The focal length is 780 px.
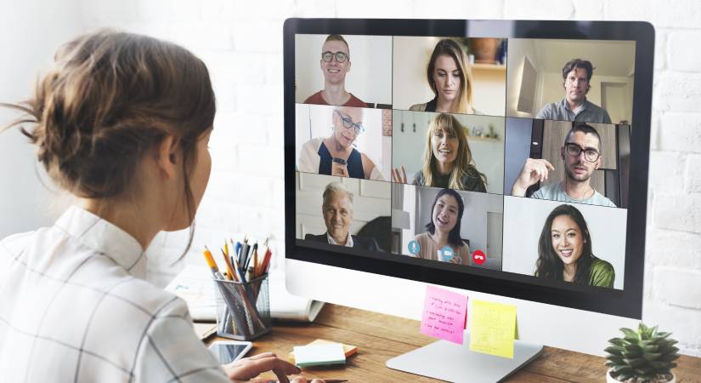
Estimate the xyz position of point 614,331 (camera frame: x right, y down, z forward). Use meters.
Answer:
(0.37, 0.20, 1.10)

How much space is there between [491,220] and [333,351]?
0.36m

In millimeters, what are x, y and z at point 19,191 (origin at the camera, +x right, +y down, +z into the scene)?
(-826, -1, 1957)

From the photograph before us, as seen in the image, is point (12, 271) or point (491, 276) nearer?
point (12, 271)

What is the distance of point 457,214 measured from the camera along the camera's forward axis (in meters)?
1.19

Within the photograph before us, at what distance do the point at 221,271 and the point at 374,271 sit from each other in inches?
12.6

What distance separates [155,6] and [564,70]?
4.02 ft

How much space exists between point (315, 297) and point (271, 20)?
0.72 m

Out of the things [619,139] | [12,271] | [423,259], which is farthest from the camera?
[423,259]

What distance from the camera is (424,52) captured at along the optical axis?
1.17 meters

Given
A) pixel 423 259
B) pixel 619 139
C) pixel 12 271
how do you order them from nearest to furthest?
pixel 12 271 < pixel 619 139 < pixel 423 259

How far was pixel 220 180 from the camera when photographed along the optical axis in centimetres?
196

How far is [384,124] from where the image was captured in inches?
48.3

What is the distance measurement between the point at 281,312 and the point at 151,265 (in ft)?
2.71

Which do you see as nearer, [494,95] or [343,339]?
[494,95]

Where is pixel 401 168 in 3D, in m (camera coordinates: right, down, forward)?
(0.08, -0.04, 1.22)

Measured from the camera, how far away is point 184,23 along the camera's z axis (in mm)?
1928

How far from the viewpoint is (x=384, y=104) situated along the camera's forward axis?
1.22 meters

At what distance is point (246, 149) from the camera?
189 centimetres

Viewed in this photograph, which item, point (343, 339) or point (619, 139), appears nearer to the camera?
point (619, 139)

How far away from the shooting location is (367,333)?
1422mm

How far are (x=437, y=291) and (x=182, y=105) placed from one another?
0.55 meters

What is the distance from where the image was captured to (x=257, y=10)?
1798mm
